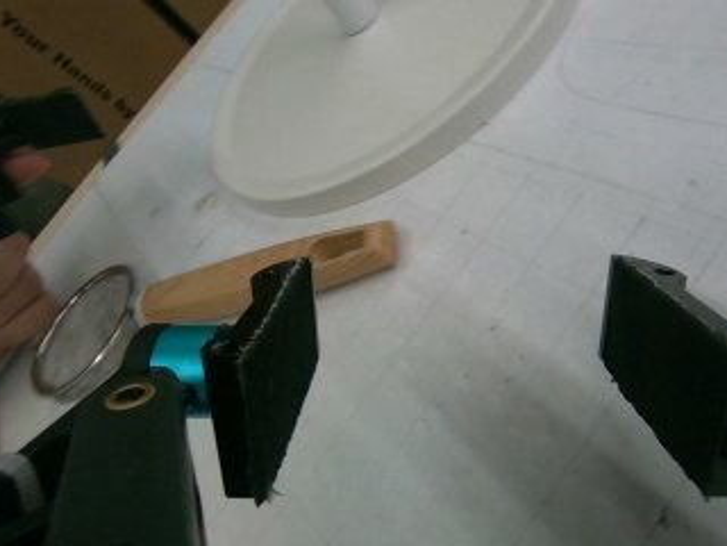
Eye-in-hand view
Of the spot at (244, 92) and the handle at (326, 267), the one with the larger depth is the spot at (244, 92).
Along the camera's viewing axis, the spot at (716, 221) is 110 mm out.
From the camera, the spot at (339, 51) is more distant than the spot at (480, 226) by 90 mm.
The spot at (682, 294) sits 69 mm from the camera.
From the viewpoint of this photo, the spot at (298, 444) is 156 mm away.
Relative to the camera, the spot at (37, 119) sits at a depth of 243 mm.
